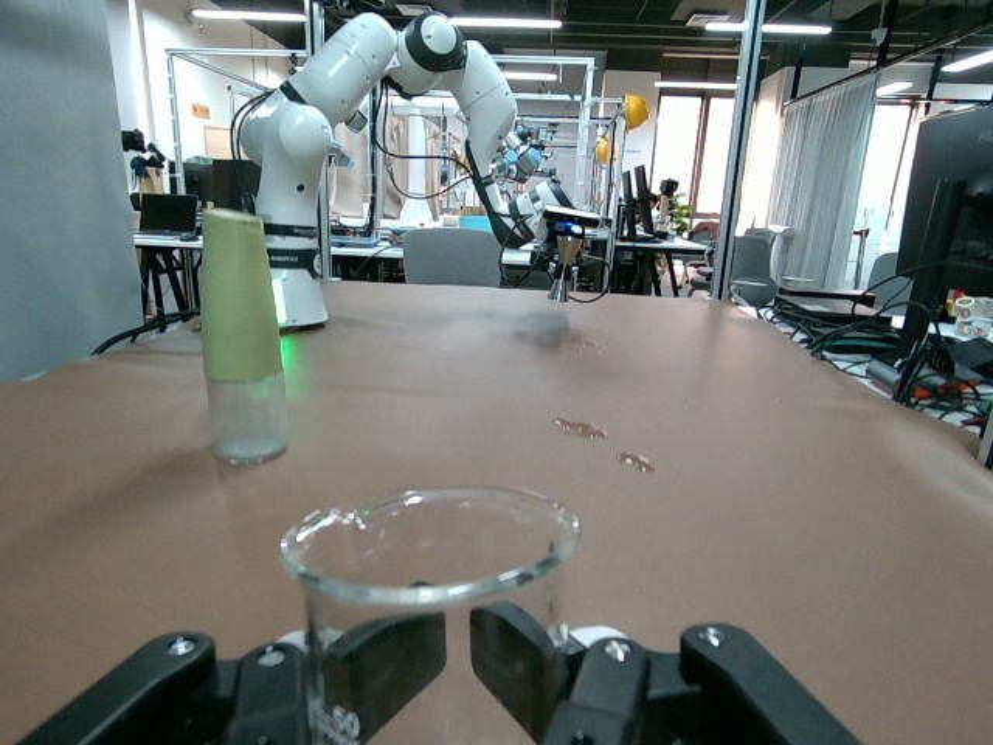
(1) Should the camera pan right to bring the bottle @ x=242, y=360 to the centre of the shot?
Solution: no
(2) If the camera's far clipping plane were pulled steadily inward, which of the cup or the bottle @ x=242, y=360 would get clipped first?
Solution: the bottle
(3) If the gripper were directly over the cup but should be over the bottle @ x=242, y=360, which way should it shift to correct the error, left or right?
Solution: left
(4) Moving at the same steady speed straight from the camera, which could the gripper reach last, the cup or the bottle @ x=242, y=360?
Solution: the bottle
